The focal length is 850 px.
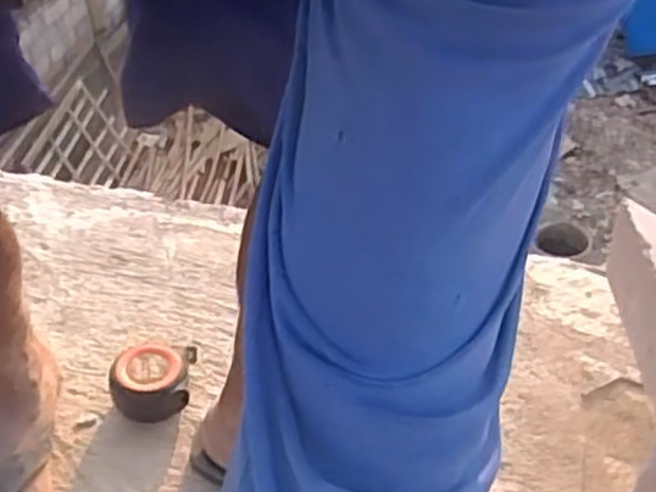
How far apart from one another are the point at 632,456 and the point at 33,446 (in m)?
0.513

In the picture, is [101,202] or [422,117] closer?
[422,117]

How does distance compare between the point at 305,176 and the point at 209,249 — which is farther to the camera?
the point at 209,249

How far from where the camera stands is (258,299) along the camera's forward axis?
0.268 metres

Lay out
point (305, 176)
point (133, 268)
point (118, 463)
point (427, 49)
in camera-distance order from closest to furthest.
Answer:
point (427, 49), point (305, 176), point (118, 463), point (133, 268)

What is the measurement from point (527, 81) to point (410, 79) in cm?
3.3

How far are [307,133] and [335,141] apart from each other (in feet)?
0.058

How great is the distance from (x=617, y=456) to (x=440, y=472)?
556 millimetres

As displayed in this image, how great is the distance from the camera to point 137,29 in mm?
529

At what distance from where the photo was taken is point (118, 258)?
0.936 meters

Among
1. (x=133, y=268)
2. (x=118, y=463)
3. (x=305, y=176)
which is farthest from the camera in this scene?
(x=133, y=268)

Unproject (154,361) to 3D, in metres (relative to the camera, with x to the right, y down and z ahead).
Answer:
(-0.155, 0.103, 0.775)

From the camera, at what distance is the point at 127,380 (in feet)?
2.503

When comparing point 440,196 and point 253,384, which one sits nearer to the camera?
point 440,196

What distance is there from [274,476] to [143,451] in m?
0.522

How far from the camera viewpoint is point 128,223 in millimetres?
985

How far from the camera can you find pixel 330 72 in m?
0.242

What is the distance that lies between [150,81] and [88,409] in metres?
0.378

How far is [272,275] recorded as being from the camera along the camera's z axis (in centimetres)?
26.4

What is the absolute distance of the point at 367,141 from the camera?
233mm

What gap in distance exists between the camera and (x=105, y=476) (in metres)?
0.734

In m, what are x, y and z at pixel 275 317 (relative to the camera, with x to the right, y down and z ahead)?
(-0.016, 0.022, 0.262)

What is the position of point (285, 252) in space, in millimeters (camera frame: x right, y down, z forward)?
(-13, 2, 259)
